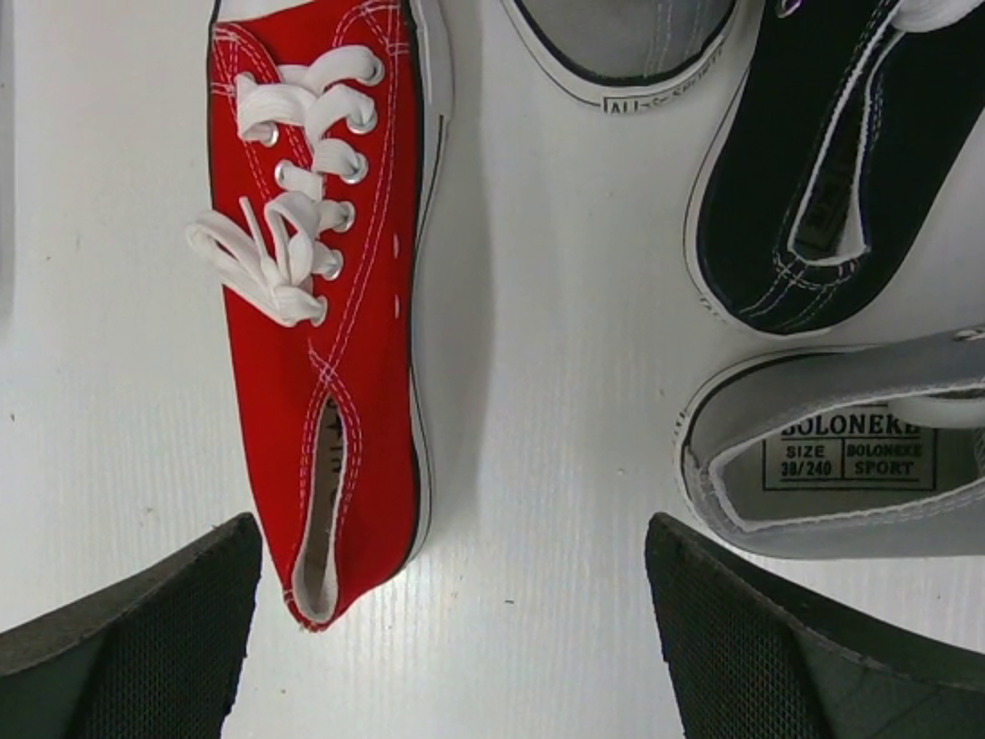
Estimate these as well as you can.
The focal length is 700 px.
> For an arm entering from the right edge of the camera's view, which of the red sneaker located at (328, 89) or the black sneaker located at (863, 97) is first in line? Return JSON.
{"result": "the black sneaker"}
> Shifting the gripper to the camera's left: is that moving closer to the black sneaker located at (863, 97)? Return JSON.
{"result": "no"}
> A robot computes the horizontal offset from the grey shoe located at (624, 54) to the grey sneaker located at (896, 450) in image pixels, with x increasing rightward. Is that offset positive or negative? Return JSON.
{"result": "positive"}
> Which way should the gripper move sideways to back away from the grey shoe, right or left, from the camera's view? Return JSON.
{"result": "left"}
> Which way should a wrist camera swing, left or right, to re-center its view from the red sneaker located at (328, 89) to the grey sneaker located at (896, 450)? Return JSON.
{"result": "right"}
